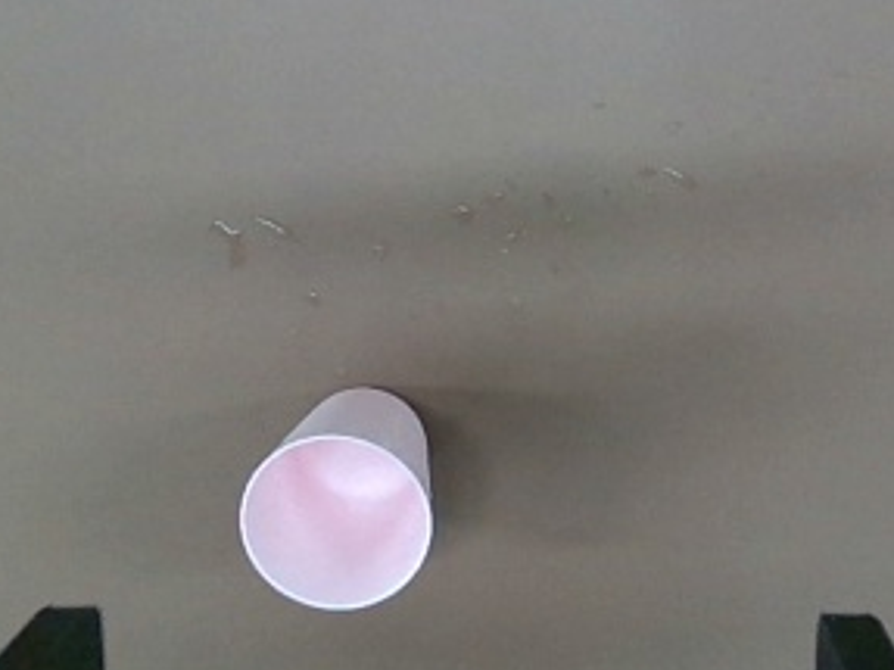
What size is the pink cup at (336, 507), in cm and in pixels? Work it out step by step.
Physical size ≈ 8.7 cm
Edge pixels: (336, 397), (336, 609)
Size in pixels = 609 - 397 = 212 px
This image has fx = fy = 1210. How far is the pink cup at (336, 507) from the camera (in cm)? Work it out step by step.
Distance = focal length * physical size / size in pixels = 1210 * 8.7 / 212 = 49.7 cm
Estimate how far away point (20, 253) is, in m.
0.54
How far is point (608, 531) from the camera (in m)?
0.57
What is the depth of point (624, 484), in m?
0.57
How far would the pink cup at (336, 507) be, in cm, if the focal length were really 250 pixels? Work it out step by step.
Distance = focal length * physical size / size in pixels = 250 * 8.7 / 212 = 10.3 cm
